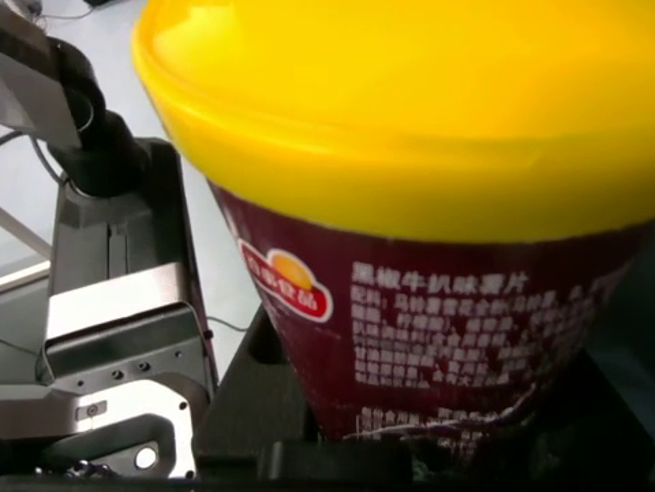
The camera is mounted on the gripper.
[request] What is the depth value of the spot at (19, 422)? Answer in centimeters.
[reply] 38.5 cm from the camera.
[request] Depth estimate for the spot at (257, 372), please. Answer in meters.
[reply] I'd estimate 0.084 m.
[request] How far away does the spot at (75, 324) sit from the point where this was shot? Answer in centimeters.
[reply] Approximately 44.9 cm.
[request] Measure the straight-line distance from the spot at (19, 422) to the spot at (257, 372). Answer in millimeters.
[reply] My estimate is 402 mm.
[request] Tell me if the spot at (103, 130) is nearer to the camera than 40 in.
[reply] Yes.
